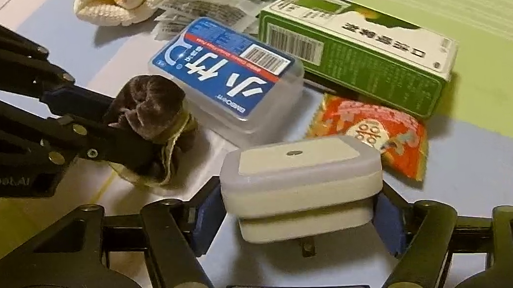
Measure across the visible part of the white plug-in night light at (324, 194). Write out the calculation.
Actual size ≈ 5.3 cm
Edge pixels: (226, 208), (383, 186)
Size in the image = √((383 - 226)² + (208 - 186)²) = 159 px
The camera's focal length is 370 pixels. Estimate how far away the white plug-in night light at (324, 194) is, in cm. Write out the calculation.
Distance = focal length × actual size / size in the image = 370 × 5.3 / 159 = 12.3 cm
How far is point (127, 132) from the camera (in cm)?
16.7
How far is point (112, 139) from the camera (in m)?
0.156
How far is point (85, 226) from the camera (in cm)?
7.5
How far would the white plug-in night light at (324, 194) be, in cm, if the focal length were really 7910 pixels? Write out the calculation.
Distance = focal length × actual size / size in the image = 7910 × 5.3 / 159 = 263.7 cm
